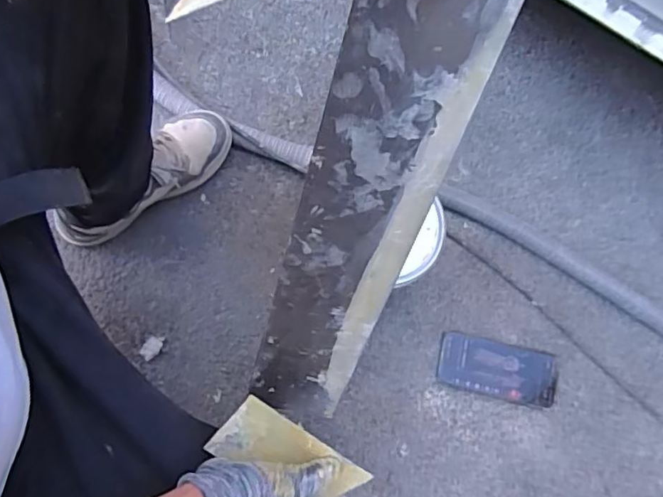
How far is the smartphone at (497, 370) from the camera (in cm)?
79.5
